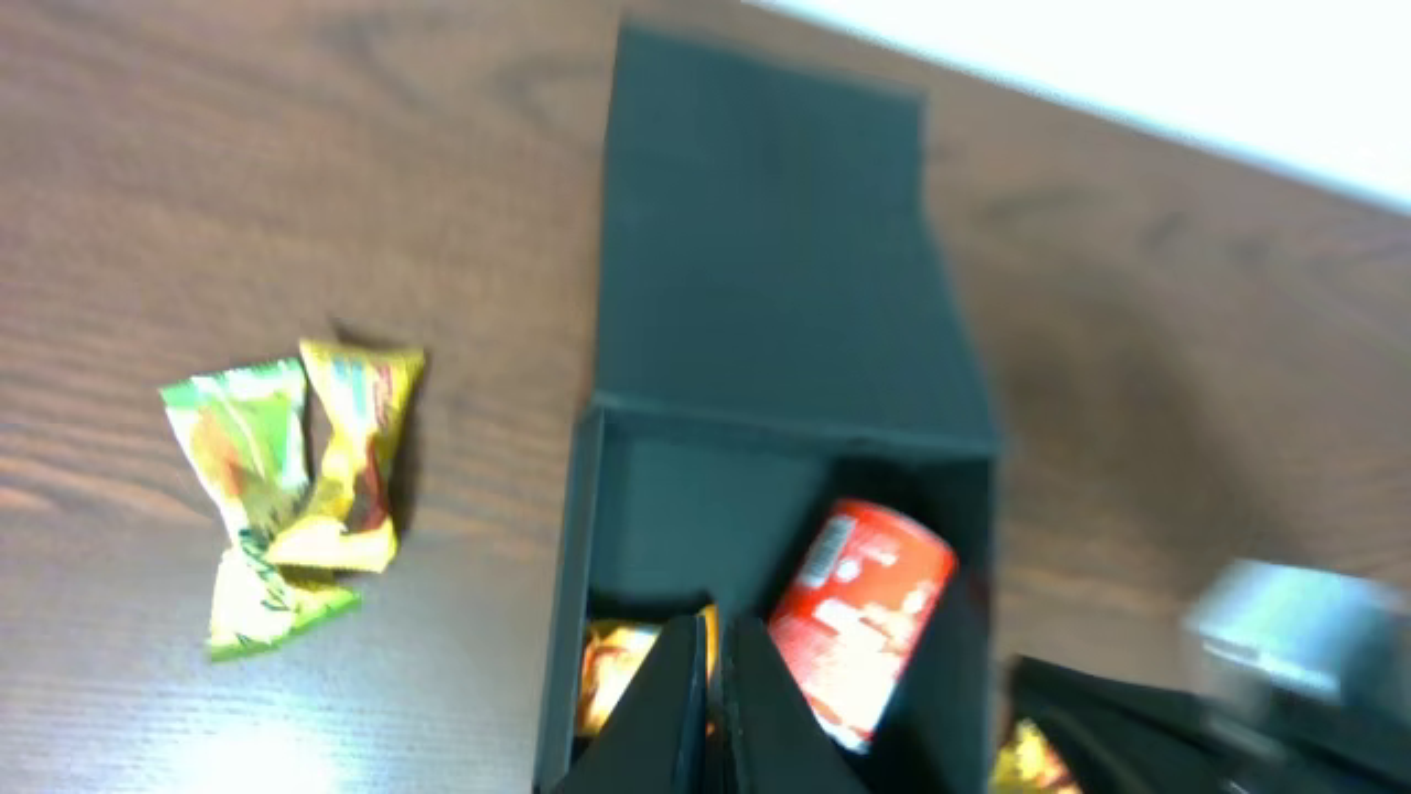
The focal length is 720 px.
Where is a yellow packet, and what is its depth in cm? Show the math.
Pixel: (340, 537)
Endpoints: (329, 567), (362, 348)
Span in the image = sqrt((362 - 329)**2 + (567 - 348)**2) = 221 px
Actual span ~ 9.8 cm
Depth = focal length * actual span / span in the image = 720 * 9.8 / 221 = 31.9 cm
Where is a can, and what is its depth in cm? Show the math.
Pixel: (869, 583)
Endpoints: (787, 588), (912, 650)
Span in the image = sqrt((912 - 787)**2 + (650 - 588)**2) = 140 px
Actual span ~ 6.5 cm
Depth = focal length * actual span / span in the image = 720 * 6.5 / 140 = 33.4 cm
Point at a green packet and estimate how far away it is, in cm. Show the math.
Pixel: (237, 406)
Endpoints: (235, 368), (286, 637)
Span in the image = sqrt((286 - 235)**2 + (637 - 368)**2) = 274 px
Actual span ~ 12.4 cm
Depth = focal length * actual span / span in the image = 720 * 12.4 / 274 = 32.6 cm
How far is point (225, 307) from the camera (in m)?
0.34
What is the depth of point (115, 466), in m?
0.32
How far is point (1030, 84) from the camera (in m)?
0.50
